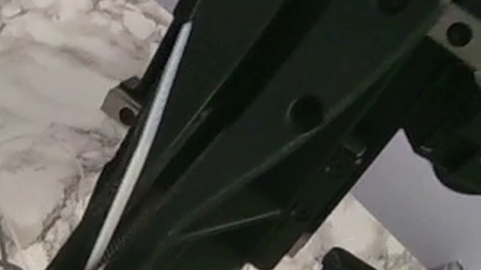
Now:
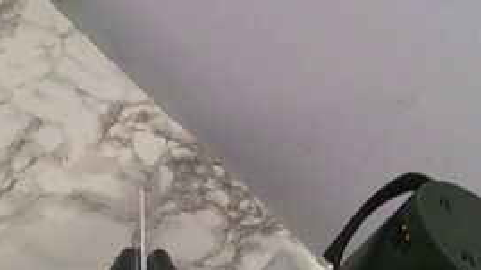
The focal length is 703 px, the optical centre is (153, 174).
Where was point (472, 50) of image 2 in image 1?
out of view
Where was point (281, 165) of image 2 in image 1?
hidden
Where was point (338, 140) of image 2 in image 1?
hidden
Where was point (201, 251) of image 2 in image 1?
hidden
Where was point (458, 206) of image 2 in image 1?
moved
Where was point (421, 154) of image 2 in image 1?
hidden
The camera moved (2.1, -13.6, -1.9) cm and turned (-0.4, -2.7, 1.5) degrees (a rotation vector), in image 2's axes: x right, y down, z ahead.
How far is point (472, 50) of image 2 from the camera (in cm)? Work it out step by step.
Match in image 1: out of view, so can't triangulate
Depth ≈ 73.1 cm
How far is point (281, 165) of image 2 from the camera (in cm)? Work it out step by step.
Match in image 1: hidden, so can't triangulate
Depth ≈ 88.4 cm
